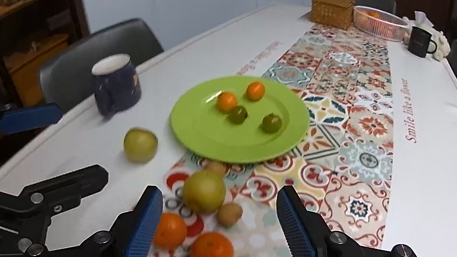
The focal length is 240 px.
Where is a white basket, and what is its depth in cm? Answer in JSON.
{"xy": [391, 28], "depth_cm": 68.7}
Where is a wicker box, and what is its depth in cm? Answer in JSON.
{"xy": [330, 9], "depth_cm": 77.2}
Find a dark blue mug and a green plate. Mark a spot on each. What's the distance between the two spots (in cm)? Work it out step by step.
Dark blue mug: pixel (116, 82), depth: about 39.5 cm
Green plate: pixel (206, 130), depth: about 37.3 cm
Difference in the image plane: about 18.0 cm
Depth difference = 39.5 - 37.3 = 2.2 cm
Distance = sqrt(difference in the image plane^2 + depth difference^2) = sqrt(18.0^2 + 2.2^2) = 18.1 cm
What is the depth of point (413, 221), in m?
0.220
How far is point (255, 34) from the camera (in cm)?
72.2
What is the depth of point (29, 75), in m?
0.801
